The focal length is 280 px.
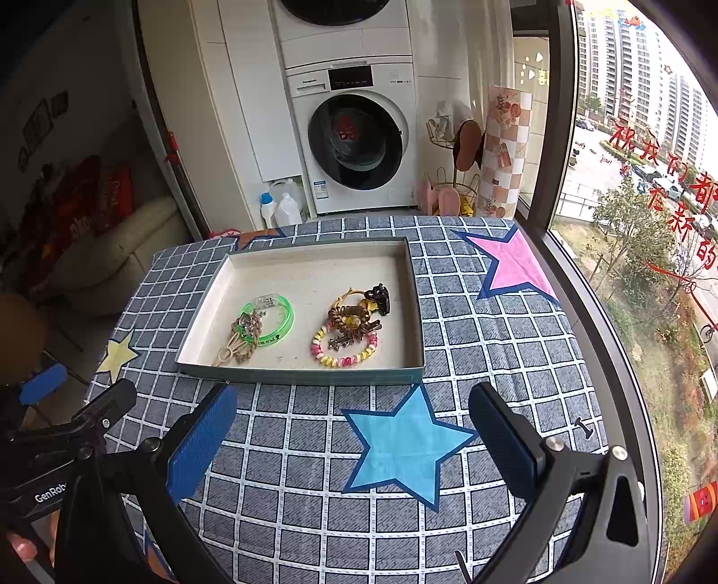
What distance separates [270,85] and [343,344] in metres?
1.350

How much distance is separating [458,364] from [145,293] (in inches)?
22.48

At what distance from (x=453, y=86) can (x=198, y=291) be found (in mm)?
1382

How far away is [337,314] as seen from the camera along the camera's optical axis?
325mm

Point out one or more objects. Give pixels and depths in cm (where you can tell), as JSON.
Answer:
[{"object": "shallow grey-green tray", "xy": [300, 375], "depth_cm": 27.0}, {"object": "green bangle", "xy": [287, 319]}, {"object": "pink-yellow coil bracelet", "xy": [343, 359]}, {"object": "cream hair clip", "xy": [226, 353], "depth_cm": 32.1}]

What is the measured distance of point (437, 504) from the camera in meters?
0.192

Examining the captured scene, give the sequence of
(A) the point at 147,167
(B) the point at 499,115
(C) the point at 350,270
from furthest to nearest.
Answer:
(A) the point at 147,167
(B) the point at 499,115
(C) the point at 350,270

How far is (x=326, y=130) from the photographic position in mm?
1133

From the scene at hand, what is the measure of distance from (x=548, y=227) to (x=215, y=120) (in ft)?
5.010

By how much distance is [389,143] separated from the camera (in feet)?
3.388

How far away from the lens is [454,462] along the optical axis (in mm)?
216

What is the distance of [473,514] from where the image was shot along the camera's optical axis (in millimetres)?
179

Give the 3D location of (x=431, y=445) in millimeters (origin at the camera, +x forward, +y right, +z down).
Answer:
(232, 77, 132)

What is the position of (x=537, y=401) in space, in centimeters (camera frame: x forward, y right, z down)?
(23.6, 20.1, 10.2)

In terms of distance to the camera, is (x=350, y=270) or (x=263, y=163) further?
(x=263, y=163)

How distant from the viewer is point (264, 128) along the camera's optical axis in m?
1.159

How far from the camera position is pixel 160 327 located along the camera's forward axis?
38.0 cm
